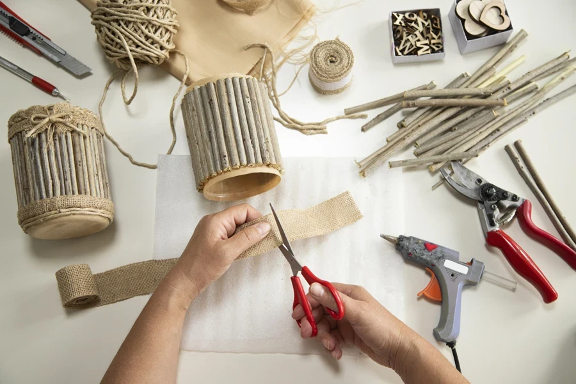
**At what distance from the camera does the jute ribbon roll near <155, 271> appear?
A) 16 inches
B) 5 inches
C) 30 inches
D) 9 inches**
C)

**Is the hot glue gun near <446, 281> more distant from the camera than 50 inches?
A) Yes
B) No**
B)

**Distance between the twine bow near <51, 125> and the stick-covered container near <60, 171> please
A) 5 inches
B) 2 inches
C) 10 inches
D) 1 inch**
B)

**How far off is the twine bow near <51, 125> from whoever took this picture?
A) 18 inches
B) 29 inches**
B)

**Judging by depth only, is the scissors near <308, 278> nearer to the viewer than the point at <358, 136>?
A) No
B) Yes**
B)

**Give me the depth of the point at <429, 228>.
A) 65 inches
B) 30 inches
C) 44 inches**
B)

